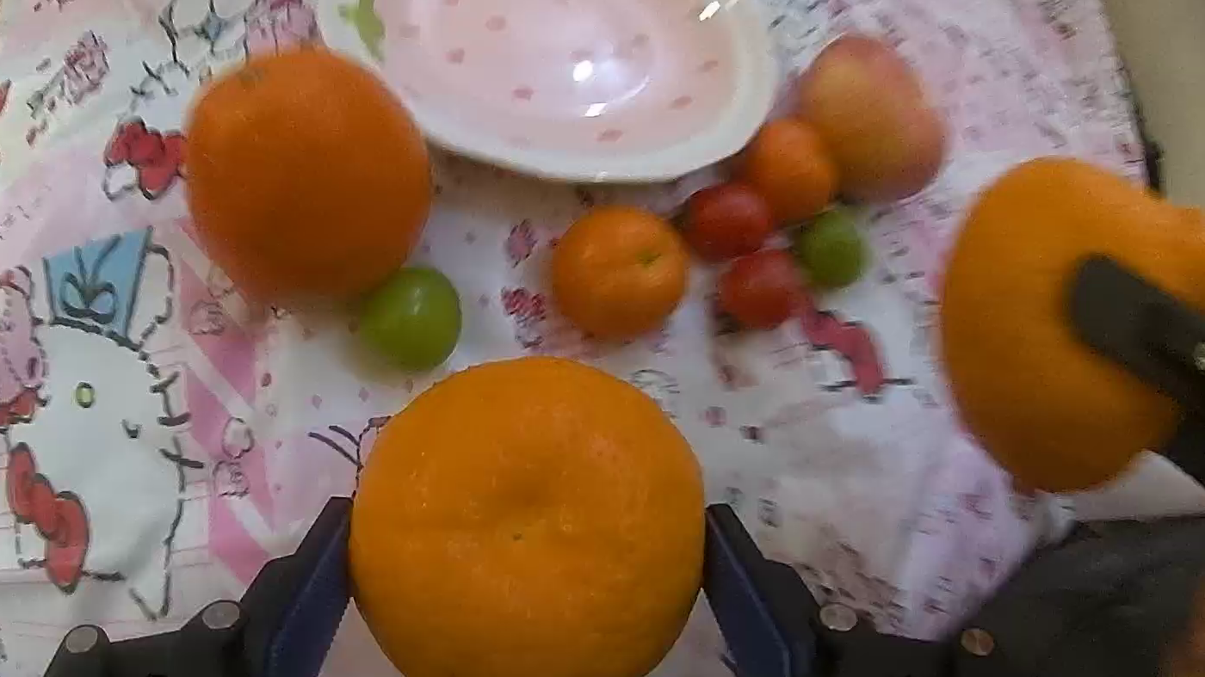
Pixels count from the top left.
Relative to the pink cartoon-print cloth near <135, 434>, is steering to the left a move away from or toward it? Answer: toward
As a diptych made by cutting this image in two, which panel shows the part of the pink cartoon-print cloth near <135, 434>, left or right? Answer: left
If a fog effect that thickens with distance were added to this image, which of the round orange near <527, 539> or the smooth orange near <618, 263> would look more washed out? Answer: the smooth orange
